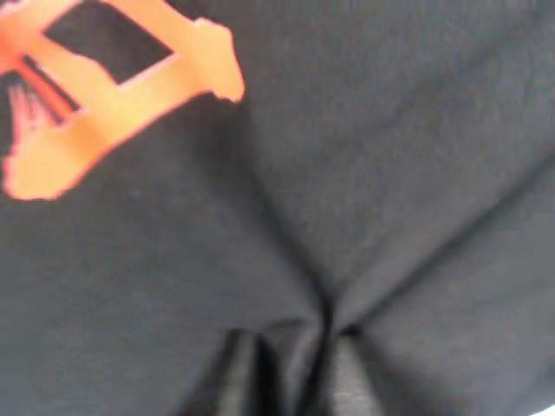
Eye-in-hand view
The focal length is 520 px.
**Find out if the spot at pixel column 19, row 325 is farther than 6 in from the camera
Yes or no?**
No

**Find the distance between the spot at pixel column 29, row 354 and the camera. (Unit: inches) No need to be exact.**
5 in

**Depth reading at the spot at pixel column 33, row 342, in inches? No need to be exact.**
5 in

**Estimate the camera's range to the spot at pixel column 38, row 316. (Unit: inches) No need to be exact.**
5 in

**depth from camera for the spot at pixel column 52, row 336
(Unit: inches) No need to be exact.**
5 in

